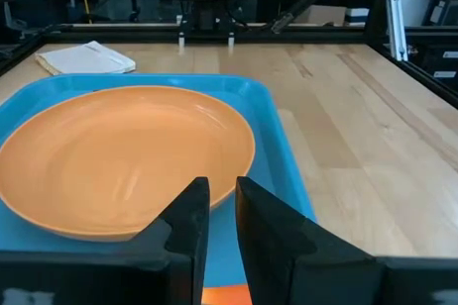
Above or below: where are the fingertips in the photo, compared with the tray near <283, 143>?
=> Below
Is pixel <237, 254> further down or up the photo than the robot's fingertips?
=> Down
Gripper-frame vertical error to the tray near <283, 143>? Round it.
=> Down by 7 centimetres
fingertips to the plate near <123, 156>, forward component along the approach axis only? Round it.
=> 23 centimetres
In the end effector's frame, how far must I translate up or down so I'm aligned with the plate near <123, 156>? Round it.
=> Down by 9 centimetres
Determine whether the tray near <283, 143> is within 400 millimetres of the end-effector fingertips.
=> Yes
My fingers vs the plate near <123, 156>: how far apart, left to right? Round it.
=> Left by 9 centimetres
